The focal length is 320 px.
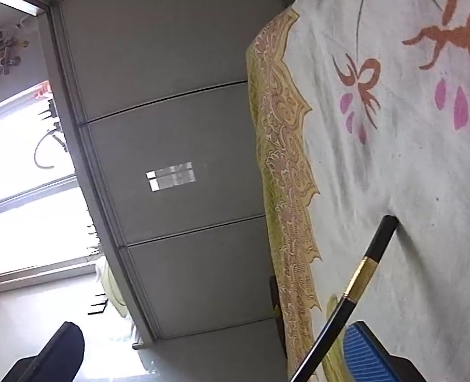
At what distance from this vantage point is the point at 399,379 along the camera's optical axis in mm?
69

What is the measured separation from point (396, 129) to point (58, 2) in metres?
0.971

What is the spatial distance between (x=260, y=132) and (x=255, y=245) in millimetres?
674

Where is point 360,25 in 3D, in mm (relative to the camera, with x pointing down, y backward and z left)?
(-65, -104, -48)

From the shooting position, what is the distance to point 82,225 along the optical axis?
1.615 metres

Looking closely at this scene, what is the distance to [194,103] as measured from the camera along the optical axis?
2.742ft

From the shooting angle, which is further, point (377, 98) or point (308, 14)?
point (308, 14)

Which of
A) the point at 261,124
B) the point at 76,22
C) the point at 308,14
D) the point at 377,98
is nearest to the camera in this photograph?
the point at 377,98

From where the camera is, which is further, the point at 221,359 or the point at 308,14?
the point at 221,359

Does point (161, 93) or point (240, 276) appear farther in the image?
point (240, 276)

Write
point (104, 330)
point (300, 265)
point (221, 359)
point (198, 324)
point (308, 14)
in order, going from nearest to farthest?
point (308, 14) → point (300, 265) → point (221, 359) → point (198, 324) → point (104, 330)

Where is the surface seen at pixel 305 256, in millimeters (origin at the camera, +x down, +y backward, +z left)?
(56, -274, -63)

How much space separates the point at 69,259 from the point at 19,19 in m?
1.366

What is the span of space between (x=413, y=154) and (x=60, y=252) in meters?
1.953

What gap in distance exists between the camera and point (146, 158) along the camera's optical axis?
86.6 centimetres

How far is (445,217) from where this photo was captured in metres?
0.080

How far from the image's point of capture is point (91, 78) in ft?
2.576

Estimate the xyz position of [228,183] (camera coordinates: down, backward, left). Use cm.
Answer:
(-2.3, -90.7, 1.8)

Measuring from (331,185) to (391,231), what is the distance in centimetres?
6.6

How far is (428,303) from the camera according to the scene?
92 millimetres

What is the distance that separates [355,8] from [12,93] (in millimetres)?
1643

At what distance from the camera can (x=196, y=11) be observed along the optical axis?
76.3cm

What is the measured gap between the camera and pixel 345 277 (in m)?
0.181
